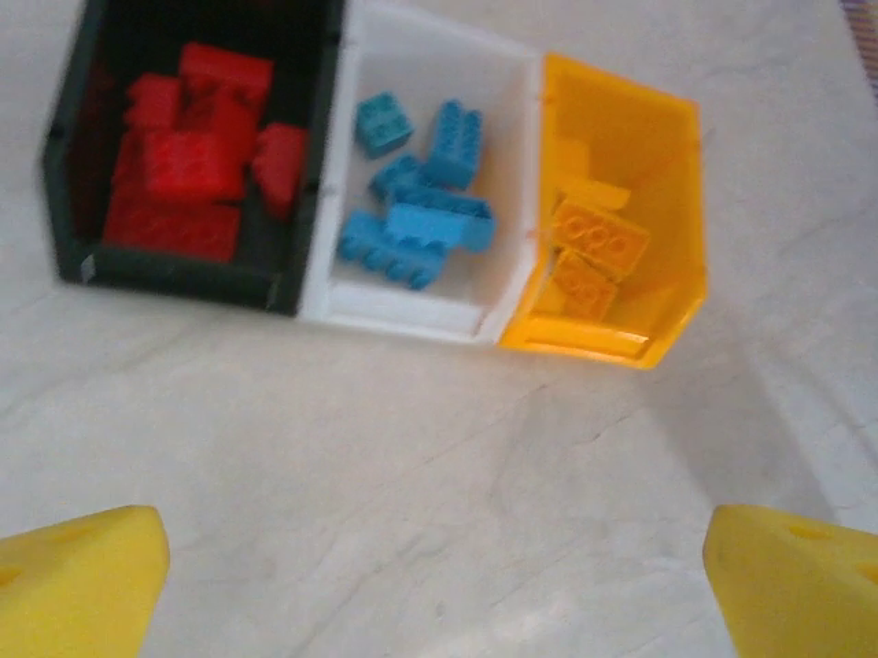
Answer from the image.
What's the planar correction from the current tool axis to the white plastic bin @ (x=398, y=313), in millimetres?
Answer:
19 left and 55 down
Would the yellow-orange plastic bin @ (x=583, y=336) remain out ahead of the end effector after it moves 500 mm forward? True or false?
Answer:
False
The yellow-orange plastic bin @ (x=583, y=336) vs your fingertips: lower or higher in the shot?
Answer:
Higher
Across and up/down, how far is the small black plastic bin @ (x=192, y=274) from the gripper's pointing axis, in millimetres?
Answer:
124 left and 23 down
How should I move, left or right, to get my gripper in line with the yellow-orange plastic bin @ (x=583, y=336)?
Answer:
right
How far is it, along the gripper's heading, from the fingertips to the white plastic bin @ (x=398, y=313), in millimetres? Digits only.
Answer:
216
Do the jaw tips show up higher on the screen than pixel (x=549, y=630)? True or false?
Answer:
True
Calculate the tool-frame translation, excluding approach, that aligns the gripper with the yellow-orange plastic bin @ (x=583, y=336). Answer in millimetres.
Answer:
98 right and 83 down
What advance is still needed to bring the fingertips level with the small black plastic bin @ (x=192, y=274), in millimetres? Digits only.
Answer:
194
